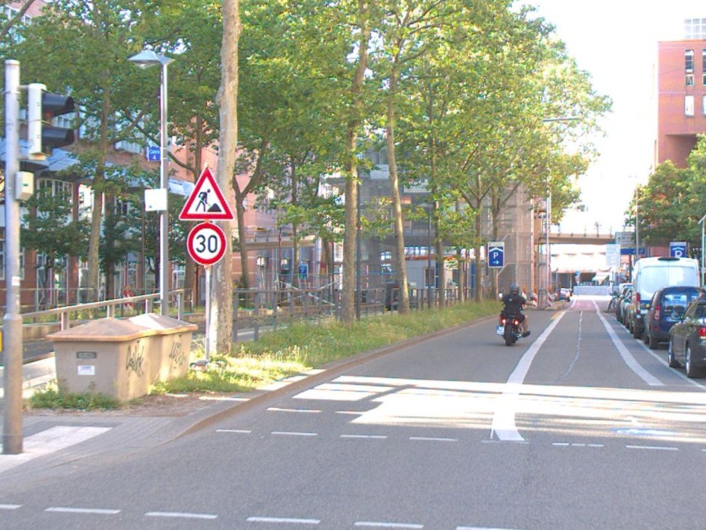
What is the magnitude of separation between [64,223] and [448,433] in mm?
49764

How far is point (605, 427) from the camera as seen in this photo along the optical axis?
1253 cm

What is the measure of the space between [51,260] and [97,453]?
172 ft

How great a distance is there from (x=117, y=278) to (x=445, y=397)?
213ft

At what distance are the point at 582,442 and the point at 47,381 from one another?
797 centimetres

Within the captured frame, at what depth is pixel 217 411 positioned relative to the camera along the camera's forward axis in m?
12.8

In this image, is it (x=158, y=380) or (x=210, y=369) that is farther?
(x=210, y=369)

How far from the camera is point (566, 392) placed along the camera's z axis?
54.7 feet

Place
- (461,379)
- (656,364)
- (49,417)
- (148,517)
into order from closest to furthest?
(148,517), (49,417), (461,379), (656,364)

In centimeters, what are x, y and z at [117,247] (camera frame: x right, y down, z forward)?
(-1606, -109, 7804)

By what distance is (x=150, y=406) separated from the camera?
13.3 m

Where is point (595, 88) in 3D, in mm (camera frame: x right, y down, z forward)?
(13491, -9343, 62098)

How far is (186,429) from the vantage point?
1148 centimetres

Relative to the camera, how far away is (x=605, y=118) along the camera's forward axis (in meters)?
66.7

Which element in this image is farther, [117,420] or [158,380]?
[158,380]

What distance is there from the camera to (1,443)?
422 inches

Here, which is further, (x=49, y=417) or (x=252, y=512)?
(x=49, y=417)

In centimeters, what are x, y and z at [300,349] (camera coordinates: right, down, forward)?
(-106, 160, 2264)

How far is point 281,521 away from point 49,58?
36.6 metres

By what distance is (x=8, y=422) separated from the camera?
476 inches

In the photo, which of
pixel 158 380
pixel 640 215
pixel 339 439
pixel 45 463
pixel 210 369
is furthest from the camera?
pixel 640 215

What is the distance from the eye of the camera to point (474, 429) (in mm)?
12233

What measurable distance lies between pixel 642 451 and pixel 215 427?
14.8ft
